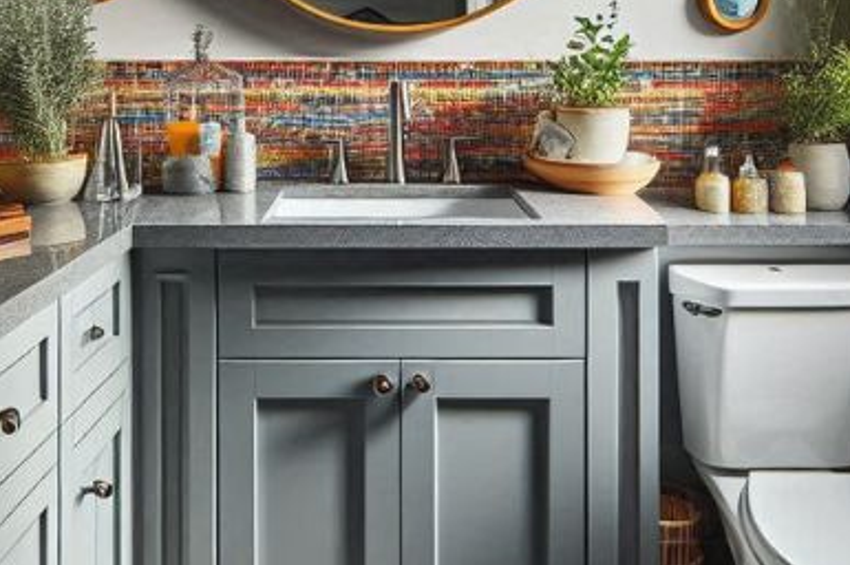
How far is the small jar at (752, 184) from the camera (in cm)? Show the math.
Edges: (749, 152), (749, 215)
Physical size ≈ 13.2 cm
Size in the image = 215 − 152 = 63 px
Focal length ≈ 1320 px
Distance = focal length × physical size / size in the image = 1320 × 13.2 / 63 = 276.6 cm
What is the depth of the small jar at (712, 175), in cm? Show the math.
Edges: (712, 144), (712, 215)
Physical size ≈ 14.8 cm
Size in the image = 215 − 144 = 71 px
Distance = focal length × physical size / size in the image = 1320 × 14.8 / 71 = 275.2 cm
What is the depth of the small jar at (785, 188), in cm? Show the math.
Edges: (786, 160), (789, 216)
Physical size ≈ 11.8 cm
Size in the image = √((789 − 786)² + (216 − 160)²) = 56 px
Distance = focal length × physical size / size in the image = 1320 × 11.8 / 56 = 278.1 cm
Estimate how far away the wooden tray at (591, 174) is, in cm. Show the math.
Edges: (525, 170), (659, 167)
Physical size ≈ 28.4 cm
Size in the image = √((659 − 525)² + (170 − 167)²) = 134 px
Distance = focal length × physical size / size in the image = 1320 × 28.4 / 134 = 279.8 cm
